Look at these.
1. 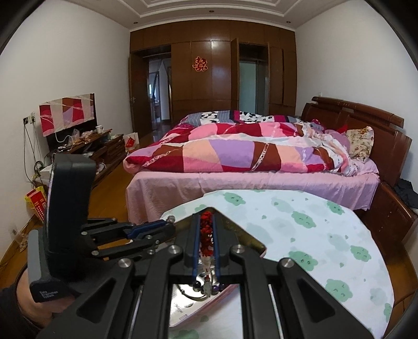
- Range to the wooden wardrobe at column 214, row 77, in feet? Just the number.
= 8.9
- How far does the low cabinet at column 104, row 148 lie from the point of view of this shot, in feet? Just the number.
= 5.6
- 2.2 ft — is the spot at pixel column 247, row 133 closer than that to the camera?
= no
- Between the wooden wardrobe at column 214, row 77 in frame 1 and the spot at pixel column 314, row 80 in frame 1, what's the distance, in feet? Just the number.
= 6.4
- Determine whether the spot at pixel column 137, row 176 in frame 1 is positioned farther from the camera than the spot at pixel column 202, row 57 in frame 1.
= no
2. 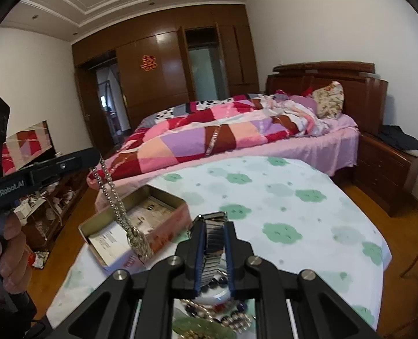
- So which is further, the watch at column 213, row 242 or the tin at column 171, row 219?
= tin
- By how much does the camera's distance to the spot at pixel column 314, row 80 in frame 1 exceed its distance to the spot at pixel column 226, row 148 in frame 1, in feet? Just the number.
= 3.5
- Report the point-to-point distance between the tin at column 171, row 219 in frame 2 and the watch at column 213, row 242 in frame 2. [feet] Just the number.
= 0.7
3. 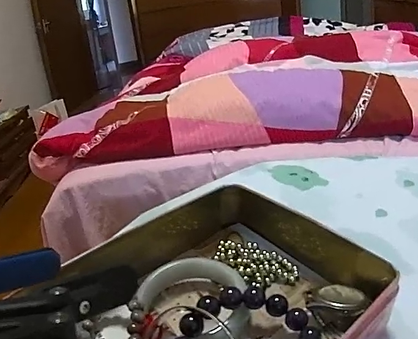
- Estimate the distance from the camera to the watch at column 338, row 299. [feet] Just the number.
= 0.6
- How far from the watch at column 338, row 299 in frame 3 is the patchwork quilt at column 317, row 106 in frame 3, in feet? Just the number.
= 2.2
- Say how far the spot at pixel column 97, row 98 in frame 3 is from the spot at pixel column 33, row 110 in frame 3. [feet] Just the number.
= 3.6
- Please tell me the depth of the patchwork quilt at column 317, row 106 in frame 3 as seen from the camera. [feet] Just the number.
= 2.6
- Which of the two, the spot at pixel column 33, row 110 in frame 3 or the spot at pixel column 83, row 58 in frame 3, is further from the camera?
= spot at pixel column 83, row 58 in frame 3
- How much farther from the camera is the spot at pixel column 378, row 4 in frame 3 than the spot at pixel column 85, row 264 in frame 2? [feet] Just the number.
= 8.3
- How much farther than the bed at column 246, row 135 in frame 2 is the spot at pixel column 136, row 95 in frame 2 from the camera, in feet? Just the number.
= 6.3
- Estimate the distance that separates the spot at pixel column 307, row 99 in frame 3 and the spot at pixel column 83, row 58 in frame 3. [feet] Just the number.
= 11.7
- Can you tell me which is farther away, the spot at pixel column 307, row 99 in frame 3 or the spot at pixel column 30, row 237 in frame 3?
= spot at pixel column 30, row 237 in frame 3
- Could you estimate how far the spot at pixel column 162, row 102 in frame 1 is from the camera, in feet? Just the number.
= 13.6
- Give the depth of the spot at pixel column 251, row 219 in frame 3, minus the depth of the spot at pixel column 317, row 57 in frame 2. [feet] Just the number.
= -4.0
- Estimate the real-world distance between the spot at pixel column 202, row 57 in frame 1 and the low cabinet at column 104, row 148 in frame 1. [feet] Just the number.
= 8.1
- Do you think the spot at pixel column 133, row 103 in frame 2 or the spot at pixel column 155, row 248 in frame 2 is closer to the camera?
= spot at pixel column 155, row 248 in frame 2
